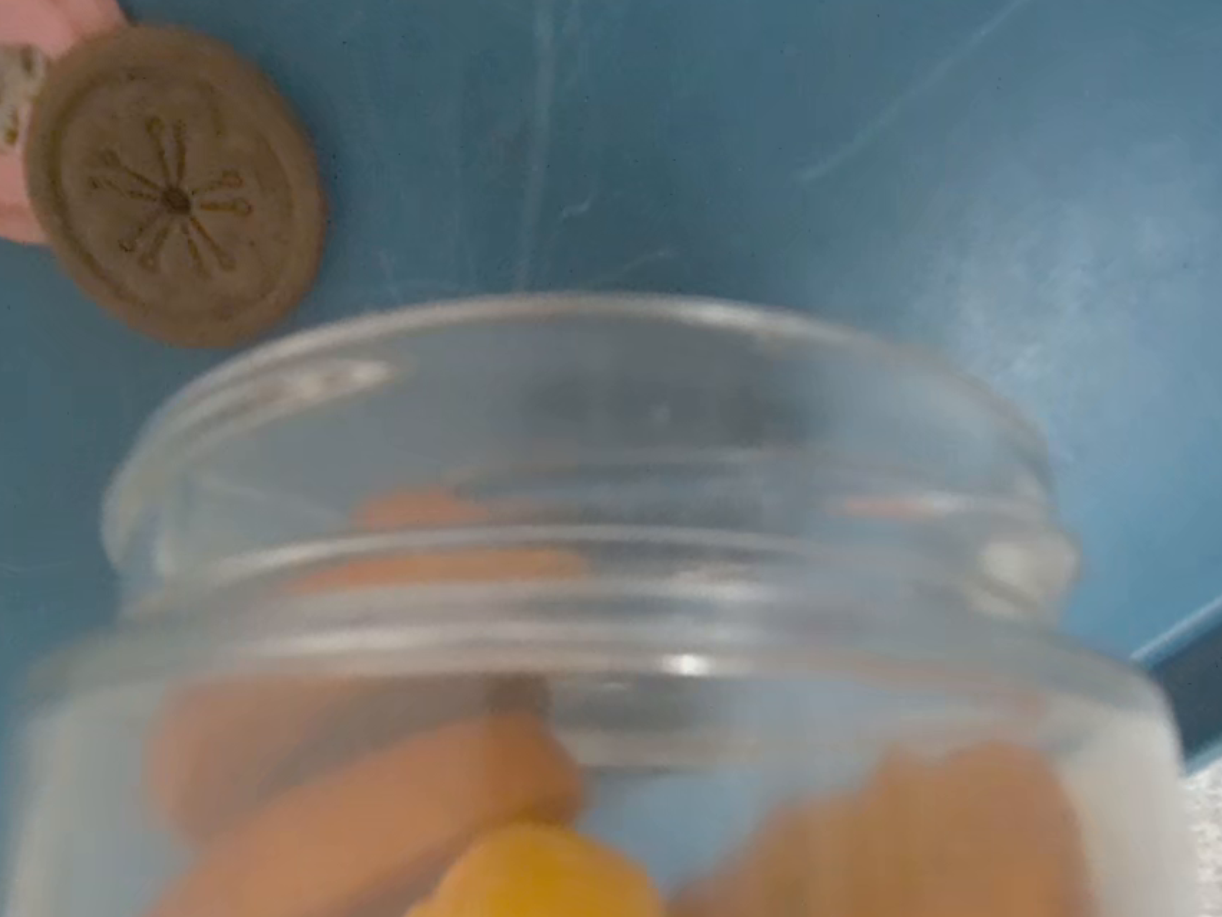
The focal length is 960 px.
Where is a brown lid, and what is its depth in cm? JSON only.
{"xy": [169, 164], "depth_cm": 10.3}
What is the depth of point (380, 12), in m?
0.10
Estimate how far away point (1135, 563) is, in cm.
12.0
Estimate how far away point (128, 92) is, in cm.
10.0
